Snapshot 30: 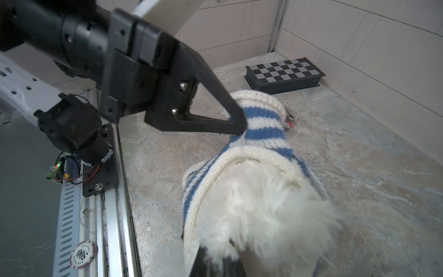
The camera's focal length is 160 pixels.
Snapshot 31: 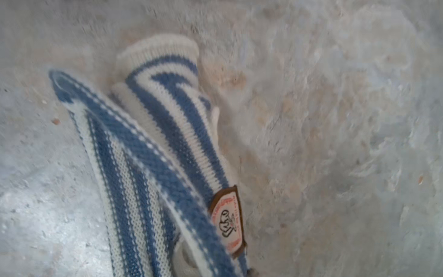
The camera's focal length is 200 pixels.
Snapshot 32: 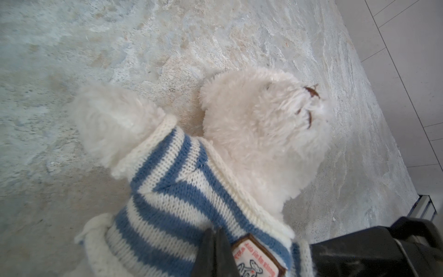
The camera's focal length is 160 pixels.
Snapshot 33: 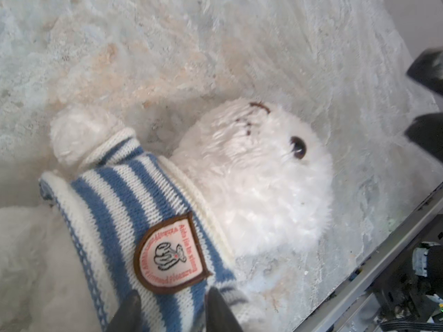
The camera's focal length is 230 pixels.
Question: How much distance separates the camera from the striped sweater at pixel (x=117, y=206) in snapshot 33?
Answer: about 11.1 centimetres

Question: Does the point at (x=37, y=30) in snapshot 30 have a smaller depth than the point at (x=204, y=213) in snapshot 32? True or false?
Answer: false

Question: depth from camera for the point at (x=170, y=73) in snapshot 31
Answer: about 12.4 centimetres

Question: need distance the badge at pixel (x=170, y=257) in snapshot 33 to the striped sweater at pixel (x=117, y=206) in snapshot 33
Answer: about 3.6 centimetres

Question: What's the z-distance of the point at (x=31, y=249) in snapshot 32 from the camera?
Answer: about 10.3 centimetres

